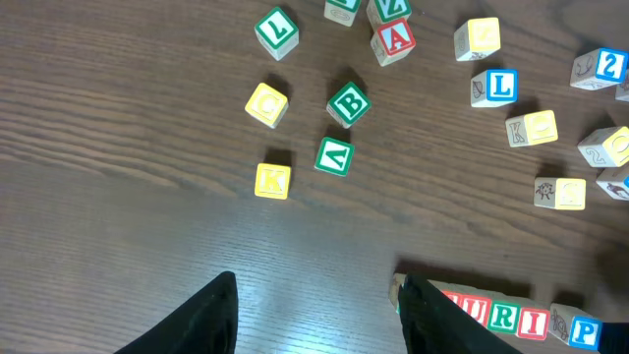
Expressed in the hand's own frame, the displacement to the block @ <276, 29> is 4 centimeters to the left, 7 centimeters up and 25 centimeters forward.
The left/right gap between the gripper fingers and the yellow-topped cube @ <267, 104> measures 4 centimeters to the left.
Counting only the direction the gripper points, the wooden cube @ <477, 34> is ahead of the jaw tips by 26 centimeters.
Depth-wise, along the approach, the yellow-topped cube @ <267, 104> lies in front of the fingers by 22 centimeters.
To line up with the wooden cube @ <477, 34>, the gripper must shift right.
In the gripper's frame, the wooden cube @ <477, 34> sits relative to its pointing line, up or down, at 6 centimeters up.
